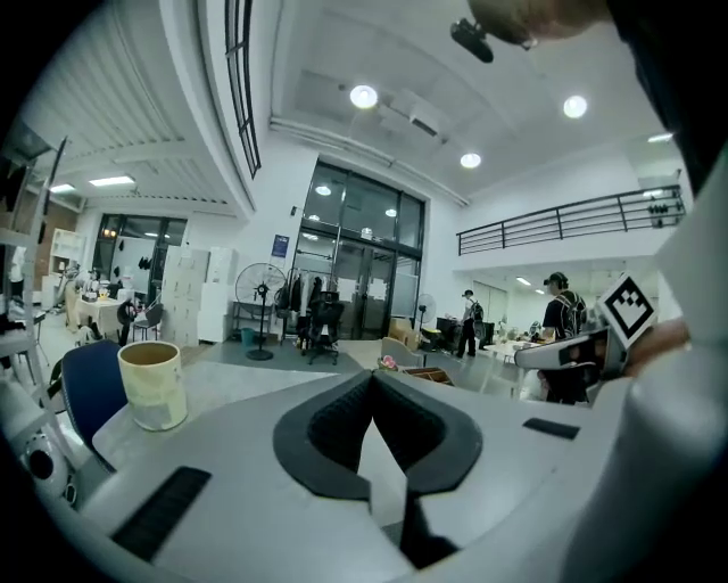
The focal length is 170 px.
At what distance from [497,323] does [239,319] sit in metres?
8.83

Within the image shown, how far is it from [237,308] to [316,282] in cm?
168.2

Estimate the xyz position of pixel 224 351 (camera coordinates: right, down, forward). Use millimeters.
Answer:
(-2258, 963, 2129)

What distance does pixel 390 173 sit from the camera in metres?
4.36

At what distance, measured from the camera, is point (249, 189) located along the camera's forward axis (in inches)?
91.04

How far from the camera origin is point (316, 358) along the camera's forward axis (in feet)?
9.02

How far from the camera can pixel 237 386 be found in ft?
1.67

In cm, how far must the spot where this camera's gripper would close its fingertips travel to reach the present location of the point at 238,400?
64.6

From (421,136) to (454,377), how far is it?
17.891 feet

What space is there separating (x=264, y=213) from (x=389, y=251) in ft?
10.60

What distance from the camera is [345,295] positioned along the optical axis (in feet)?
13.71

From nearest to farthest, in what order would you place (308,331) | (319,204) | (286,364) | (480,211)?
1. (286,364)
2. (308,331)
3. (319,204)
4. (480,211)

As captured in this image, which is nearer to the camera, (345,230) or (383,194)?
(345,230)

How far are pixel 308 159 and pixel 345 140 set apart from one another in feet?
3.26

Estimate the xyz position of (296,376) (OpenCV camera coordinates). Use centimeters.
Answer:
(-33.8, 40.0, 70.9)

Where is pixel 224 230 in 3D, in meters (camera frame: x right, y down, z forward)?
(-2.930, -1.194, 2.772)

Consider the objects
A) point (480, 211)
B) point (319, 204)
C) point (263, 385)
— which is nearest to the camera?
point (263, 385)

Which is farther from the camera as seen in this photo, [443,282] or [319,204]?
[443,282]

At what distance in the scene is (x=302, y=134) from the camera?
310.5 centimetres

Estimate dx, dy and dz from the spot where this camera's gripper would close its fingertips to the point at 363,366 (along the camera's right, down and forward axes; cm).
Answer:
(-11.1, 121.1, 258.9)

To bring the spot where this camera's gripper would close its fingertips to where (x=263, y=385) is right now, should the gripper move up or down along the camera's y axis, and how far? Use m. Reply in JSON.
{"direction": "down", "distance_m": 0.331}

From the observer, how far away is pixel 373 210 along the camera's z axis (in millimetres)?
4583

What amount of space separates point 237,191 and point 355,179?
322.3 centimetres

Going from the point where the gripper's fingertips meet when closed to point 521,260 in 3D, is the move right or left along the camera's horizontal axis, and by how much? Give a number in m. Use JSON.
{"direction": "right", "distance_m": 3.705}

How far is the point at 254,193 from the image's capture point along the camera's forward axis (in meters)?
2.62

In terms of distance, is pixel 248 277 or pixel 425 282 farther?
pixel 425 282

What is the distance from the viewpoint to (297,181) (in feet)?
11.13
